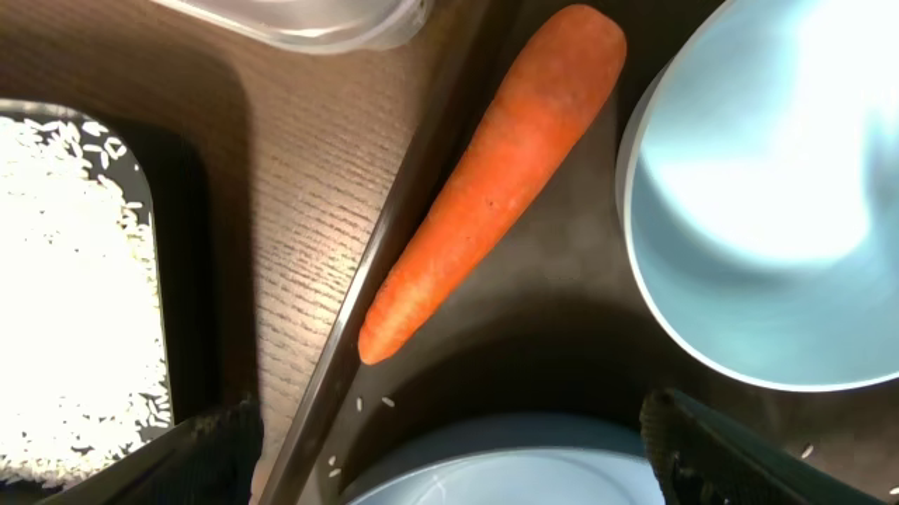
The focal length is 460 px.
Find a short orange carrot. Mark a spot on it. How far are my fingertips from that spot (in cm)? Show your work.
Where the fingertips would meet: pixel (448, 414), depth ≈ 9.5 cm
Short orange carrot: pixel (559, 79), depth ≈ 12.8 cm
Forward = object depth - fingertip depth = 12.8 - 9.5 = 3.3 cm
Right of the fingertips ≈ 3.1 cm
Down from the fingertips ≈ -8.3 cm
Total distance = sqrt(forward^2 + right^2 + down^2) = sqrt(3.3^2 + 3.1^2 + (-8.3)^2) = 9.5 cm
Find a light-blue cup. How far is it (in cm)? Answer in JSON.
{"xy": [760, 153], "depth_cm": 15.8}
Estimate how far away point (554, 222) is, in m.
0.169
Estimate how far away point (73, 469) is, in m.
0.202
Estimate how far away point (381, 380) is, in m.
0.190
